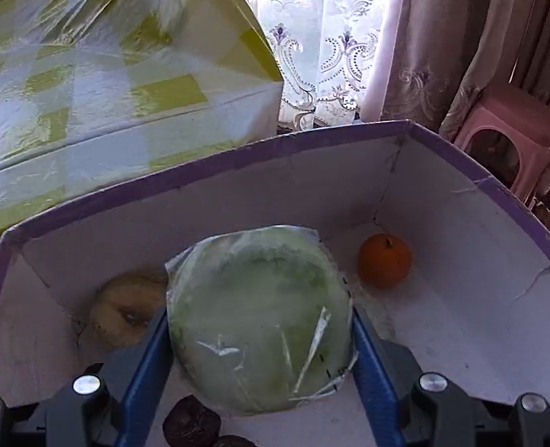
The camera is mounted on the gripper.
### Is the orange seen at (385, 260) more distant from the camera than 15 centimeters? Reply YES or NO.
YES

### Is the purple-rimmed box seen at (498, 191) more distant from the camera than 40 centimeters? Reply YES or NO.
NO

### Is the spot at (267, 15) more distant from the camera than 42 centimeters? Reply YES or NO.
YES

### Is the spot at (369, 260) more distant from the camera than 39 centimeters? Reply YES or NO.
NO

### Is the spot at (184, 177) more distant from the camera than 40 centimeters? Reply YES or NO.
NO

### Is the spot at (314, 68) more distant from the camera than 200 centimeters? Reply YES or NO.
NO

